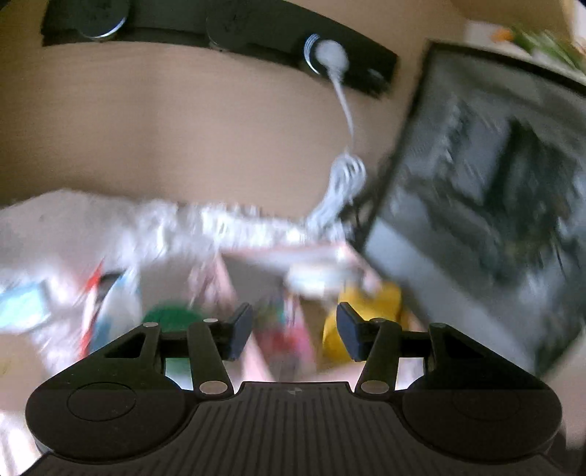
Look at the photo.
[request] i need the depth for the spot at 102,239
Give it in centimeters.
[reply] ~26.4 centimeters.
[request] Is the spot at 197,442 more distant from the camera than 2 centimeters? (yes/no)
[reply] Yes.
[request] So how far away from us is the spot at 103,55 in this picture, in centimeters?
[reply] ~17.7 centimeters.
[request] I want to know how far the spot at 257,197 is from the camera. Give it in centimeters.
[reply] ~38.4 centimeters.
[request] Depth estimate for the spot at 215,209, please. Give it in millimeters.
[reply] ~364 millimeters.
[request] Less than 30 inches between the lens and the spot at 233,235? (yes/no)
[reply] Yes.
